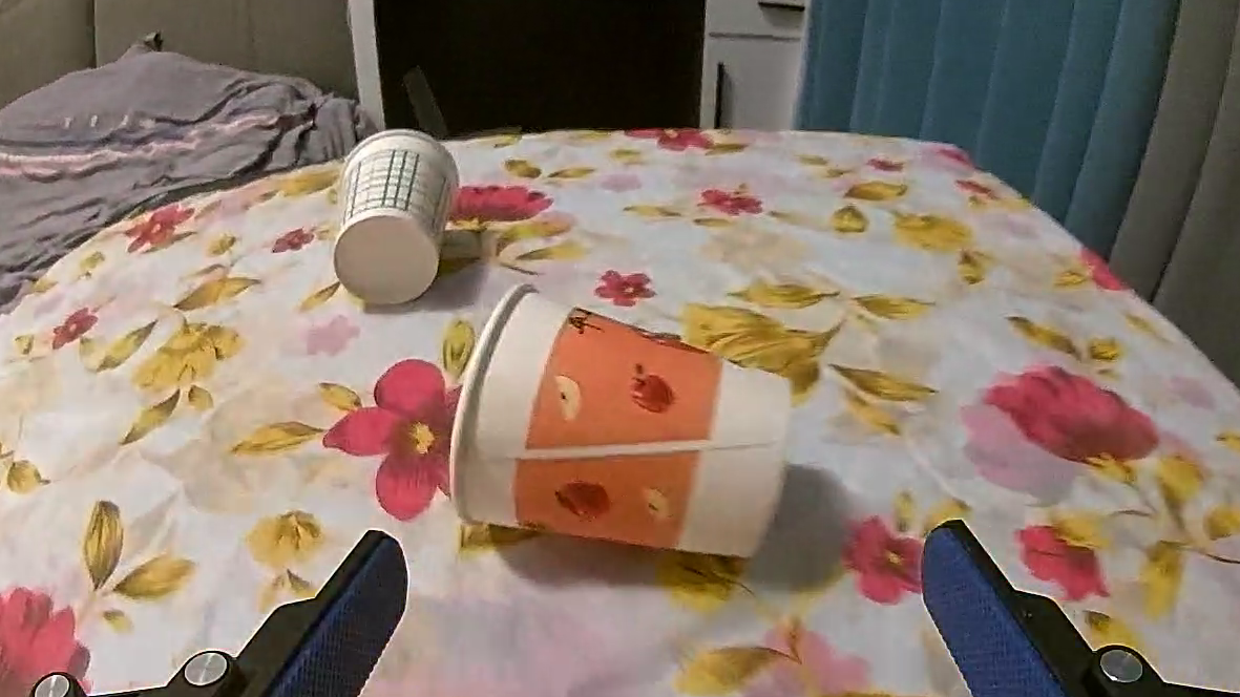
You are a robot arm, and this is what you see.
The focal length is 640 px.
Determine the length of the orange paper cup seen at [593, 426]. Answer: 3.2in
Please work out how wide the orange paper cup seen at [593, 426] is. Answer: 2.2in
Which one is more distant from the lens: the white cup seen at [400, 175] or the orange paper cup seen at [593, 426]? Answer: the white cup
